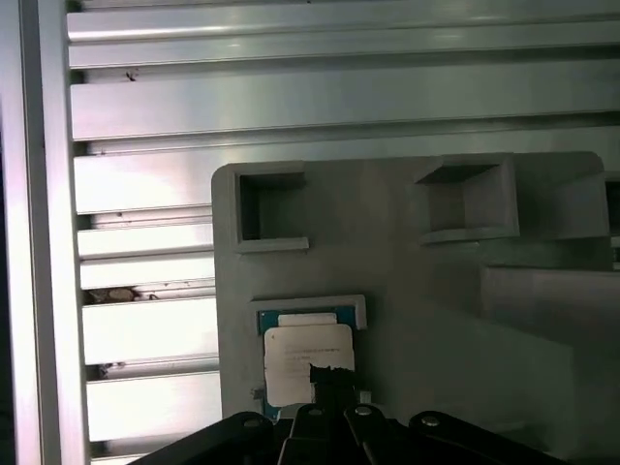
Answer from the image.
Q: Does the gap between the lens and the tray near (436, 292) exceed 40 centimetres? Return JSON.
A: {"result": false}
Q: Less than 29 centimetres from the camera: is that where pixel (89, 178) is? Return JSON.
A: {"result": true}
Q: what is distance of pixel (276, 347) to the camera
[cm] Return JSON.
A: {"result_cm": 18.4}
